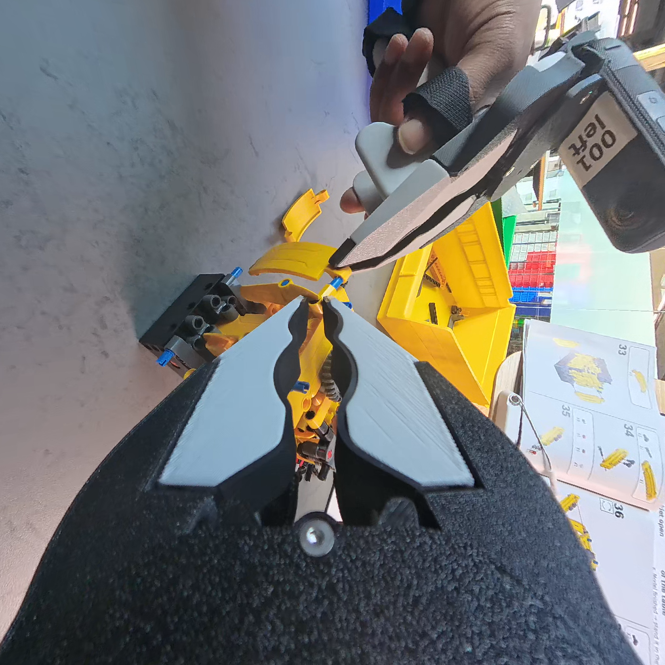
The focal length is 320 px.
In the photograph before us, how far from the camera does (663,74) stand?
4768 millimetres

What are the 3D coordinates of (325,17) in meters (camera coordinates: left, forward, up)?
(0.006, 0.288, 0.286)

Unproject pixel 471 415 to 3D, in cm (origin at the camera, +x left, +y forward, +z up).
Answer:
(-3.4, 8.0, -2.0)

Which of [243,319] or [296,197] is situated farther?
[296,197]

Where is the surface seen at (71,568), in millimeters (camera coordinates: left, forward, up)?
(42, 50, -38)

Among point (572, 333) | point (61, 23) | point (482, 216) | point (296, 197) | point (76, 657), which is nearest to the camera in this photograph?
point (76, 657)

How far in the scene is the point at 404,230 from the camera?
0.157 m

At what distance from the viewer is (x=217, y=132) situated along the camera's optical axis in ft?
0.673

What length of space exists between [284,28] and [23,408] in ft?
1.017

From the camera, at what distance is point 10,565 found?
136 mm

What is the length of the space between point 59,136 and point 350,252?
0.141 meters

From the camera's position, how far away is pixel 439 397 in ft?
0.279

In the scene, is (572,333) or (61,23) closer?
(61,23)

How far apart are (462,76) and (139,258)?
18.3cm

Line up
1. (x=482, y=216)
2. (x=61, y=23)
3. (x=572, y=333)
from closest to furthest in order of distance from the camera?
(x=61, y=23)
(x=572, y=333)
(x=482, y=216)

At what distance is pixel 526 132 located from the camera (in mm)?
159

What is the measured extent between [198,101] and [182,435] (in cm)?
21.1

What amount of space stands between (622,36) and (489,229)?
6545 millimetres

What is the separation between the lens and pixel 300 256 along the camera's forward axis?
173 mm

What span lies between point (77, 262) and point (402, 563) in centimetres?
17.9

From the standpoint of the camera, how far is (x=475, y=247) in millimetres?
516

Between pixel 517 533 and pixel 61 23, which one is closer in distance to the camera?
pixel 517 533

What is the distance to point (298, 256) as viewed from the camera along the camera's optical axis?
172mm
